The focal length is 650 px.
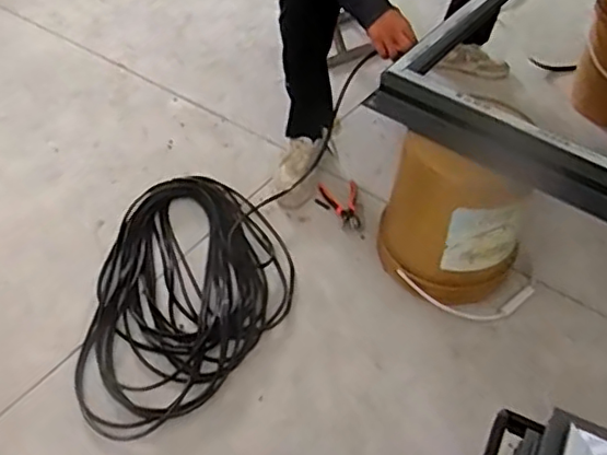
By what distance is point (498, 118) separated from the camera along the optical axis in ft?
3.853

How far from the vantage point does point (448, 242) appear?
1277mm

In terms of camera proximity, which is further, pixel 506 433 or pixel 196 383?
pixel 196 383

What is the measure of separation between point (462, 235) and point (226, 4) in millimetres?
1358

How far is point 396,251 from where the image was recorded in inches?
54.34

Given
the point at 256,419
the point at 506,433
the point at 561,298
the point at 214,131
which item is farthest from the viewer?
the point at 214,131

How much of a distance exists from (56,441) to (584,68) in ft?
5.361

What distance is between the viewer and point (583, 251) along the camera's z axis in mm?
1551

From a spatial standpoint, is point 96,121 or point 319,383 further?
point 96,121

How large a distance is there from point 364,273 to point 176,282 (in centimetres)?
42.1

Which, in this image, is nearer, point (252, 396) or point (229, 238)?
point (252, 396)

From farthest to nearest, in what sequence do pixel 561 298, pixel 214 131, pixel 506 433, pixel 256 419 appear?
pixel 214 131
pixel 561 298
pixel 256 419
pixel 506 433

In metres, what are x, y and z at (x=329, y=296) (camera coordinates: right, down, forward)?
(0.058, 0.153, 1.426)

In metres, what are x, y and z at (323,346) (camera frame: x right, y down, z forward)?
(0.041, 0.249, 1.359)

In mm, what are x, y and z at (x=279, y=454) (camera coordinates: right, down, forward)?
(-45, 424, 1209)

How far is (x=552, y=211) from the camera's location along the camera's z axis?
1589 millimetres

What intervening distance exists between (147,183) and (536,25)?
1327 millimetres

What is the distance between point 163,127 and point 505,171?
3.189 feet

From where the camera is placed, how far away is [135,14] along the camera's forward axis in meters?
2.251

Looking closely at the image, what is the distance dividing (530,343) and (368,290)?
35.8 centimetres

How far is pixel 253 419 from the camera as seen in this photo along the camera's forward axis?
1.238 m

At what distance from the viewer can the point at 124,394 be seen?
1245 mm

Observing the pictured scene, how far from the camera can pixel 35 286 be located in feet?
4.724
